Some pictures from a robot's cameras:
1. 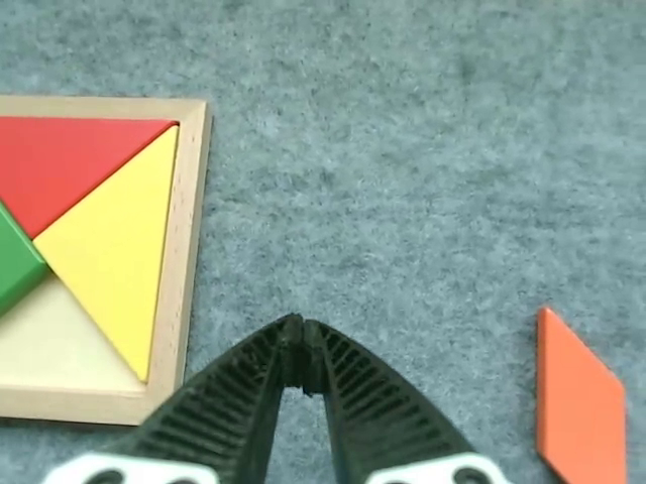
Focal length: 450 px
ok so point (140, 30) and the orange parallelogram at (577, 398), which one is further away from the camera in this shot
point (140, 30)
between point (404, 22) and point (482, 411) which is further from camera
point (404, 22)
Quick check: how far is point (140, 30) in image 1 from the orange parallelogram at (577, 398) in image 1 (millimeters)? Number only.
218
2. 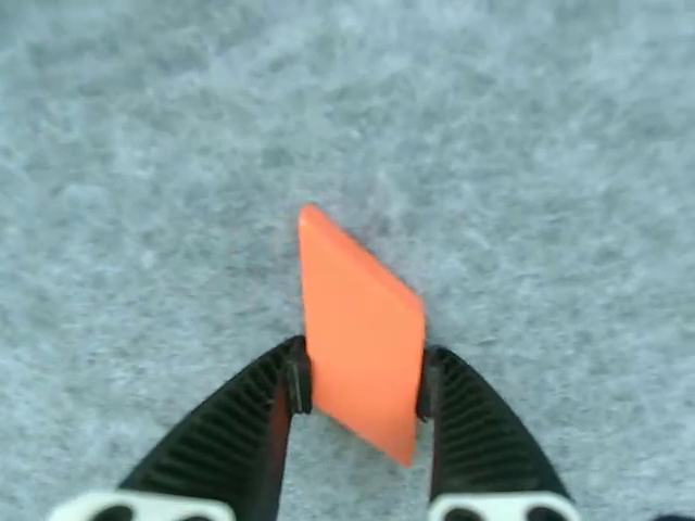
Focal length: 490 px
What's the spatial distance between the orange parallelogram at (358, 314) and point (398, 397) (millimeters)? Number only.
24
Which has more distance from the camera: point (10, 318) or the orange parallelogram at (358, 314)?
point (10, 318)
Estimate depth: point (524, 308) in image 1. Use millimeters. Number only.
163
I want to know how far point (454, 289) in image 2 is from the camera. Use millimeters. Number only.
118
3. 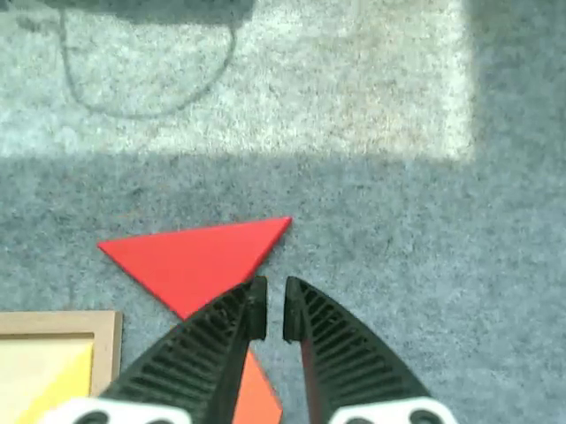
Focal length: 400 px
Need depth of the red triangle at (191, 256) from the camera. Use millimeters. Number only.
194
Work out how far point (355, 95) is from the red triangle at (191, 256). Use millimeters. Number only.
120
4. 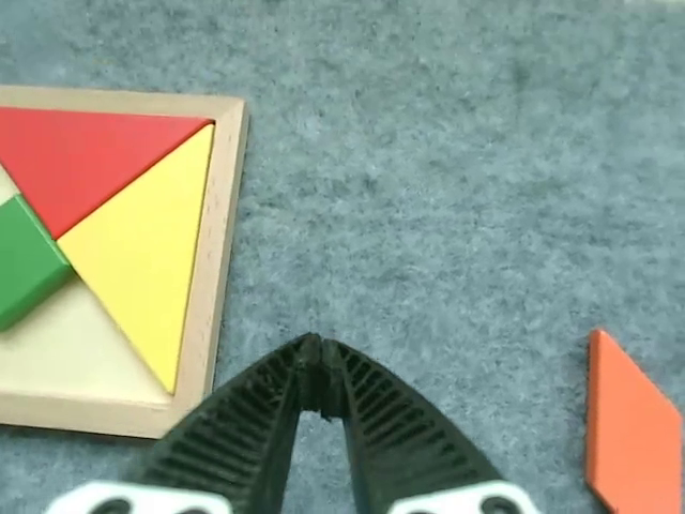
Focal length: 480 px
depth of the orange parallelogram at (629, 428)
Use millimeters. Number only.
149
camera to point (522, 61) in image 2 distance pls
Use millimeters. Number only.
93
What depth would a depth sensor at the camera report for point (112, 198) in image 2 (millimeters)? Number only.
112
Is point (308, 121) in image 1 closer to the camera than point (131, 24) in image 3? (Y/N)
Y
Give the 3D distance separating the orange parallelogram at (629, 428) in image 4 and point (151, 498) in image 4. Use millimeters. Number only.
139
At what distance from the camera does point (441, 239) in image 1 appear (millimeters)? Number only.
169
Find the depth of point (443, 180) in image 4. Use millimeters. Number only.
176
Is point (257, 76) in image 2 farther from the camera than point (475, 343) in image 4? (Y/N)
N
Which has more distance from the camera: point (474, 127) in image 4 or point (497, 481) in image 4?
point (474, 127) in image 4
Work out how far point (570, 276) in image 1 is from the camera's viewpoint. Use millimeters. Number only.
165
